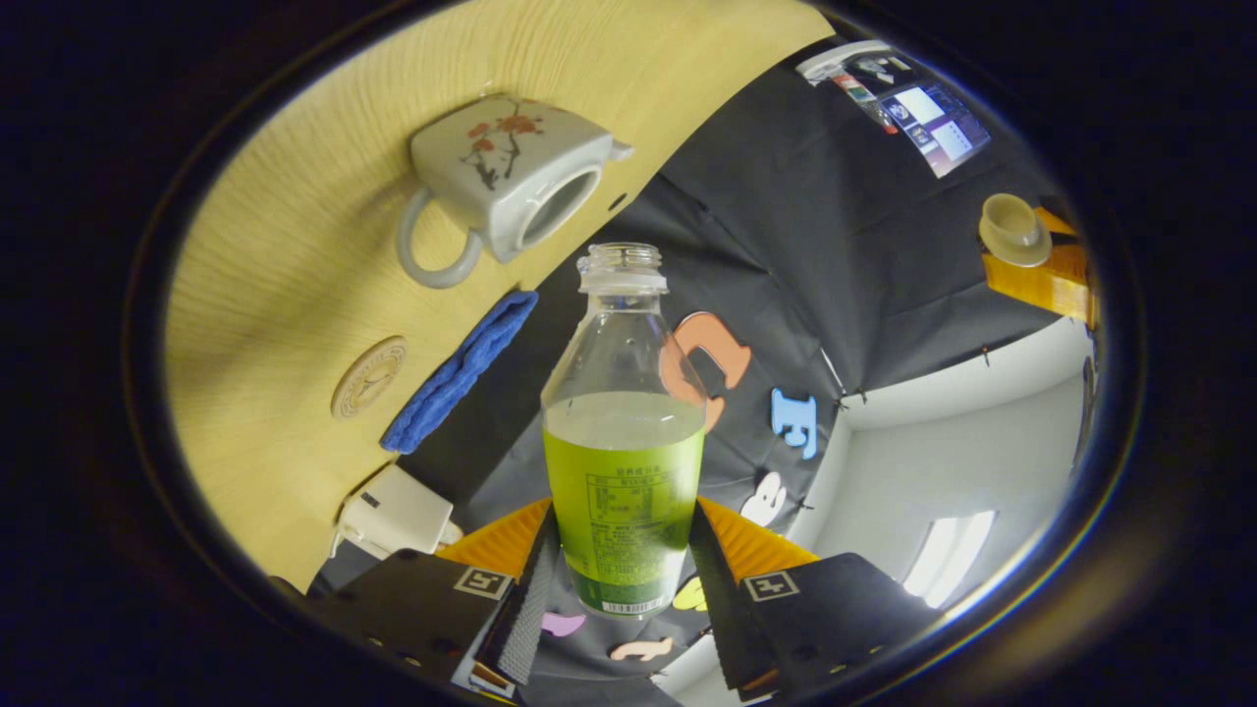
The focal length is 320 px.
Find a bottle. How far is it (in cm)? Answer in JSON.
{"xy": [622, 394], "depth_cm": 10.0}
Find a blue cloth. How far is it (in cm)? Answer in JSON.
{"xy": [452, 381], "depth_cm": 40.5}
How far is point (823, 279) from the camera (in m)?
0.98
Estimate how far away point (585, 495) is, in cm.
9.8
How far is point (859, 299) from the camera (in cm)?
97.5
